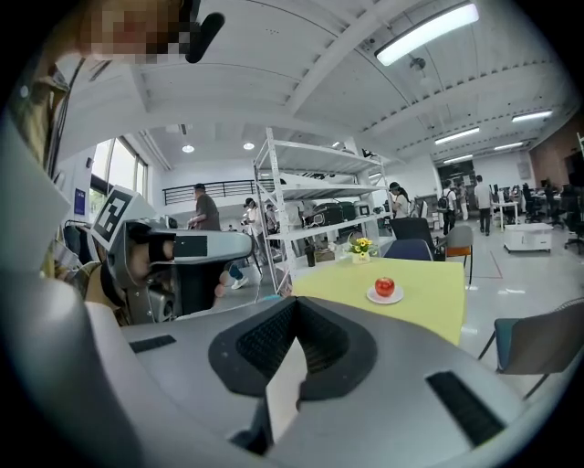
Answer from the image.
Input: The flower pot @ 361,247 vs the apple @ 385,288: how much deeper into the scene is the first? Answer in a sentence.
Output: It's 0.41 m farther away.
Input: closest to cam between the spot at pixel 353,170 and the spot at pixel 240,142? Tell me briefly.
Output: the spot at pixel 353,170
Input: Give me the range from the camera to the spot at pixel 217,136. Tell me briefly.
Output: Maybe 4.32 m.
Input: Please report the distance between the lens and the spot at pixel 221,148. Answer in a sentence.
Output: I'd say 5.20 m.
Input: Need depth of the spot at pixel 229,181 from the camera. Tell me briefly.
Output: Somewhere near 6.36 m.
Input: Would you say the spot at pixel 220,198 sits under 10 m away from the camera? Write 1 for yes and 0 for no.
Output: 1
